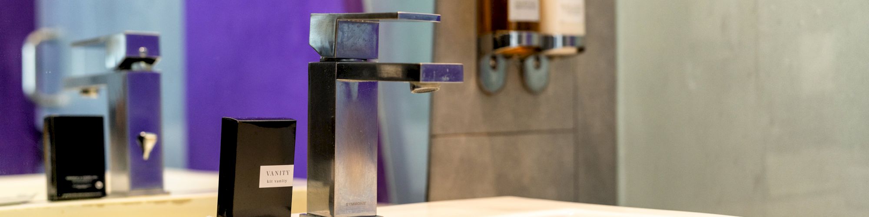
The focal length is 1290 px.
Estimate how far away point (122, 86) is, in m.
1.083
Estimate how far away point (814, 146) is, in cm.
134.1
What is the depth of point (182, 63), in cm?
113.9
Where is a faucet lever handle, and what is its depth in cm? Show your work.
Location: (355, 31)
Edge pixels: (308, 41), (439, 15)
Span in the image = √((439 − 308)² + (41 − 15)²) = 134 px
True span ≈ 10.0 cm
Depth = focal length × true span ÷ span in the image = 1290 × 10.0 ÷ 134 = 96.3 cm
